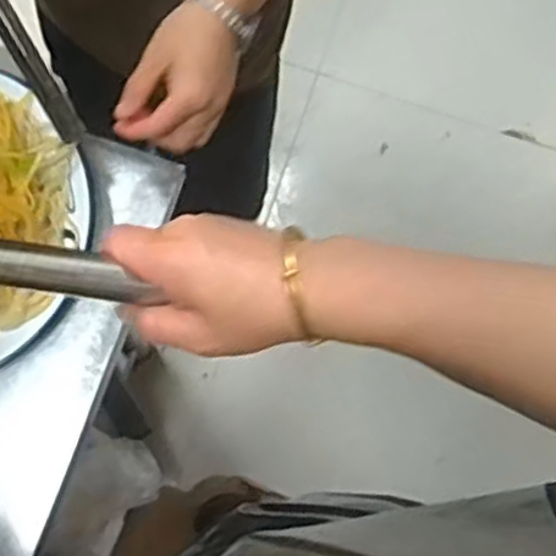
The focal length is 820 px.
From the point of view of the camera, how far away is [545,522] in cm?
36.9

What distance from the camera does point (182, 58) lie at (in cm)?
55.0

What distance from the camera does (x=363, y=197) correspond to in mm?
1603

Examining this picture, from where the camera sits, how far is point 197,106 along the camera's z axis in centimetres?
55.7

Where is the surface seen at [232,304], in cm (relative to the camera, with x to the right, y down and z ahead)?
(-2.2, 1.2, 40.4)

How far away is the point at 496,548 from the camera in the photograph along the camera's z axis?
1.163 feet

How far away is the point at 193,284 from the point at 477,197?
1270 millimetres

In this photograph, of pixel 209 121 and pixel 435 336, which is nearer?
pixel 435 336

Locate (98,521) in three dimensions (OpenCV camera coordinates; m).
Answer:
(-0.220, 0.291, 1.039)

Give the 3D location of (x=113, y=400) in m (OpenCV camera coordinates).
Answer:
(-0.225, 0.161, 1.136)

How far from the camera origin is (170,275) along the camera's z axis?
0.404 m

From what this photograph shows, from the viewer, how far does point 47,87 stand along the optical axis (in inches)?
23.06

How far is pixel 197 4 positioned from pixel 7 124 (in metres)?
0.177

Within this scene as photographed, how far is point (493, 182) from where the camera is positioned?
1588 mm

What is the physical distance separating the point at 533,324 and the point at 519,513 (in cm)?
8.5

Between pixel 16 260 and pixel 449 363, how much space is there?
0.215 meters

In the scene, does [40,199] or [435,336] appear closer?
[435,336]

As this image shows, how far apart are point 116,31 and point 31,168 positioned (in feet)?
1.336

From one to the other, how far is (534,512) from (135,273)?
0.214 meters

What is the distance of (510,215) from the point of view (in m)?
1.584
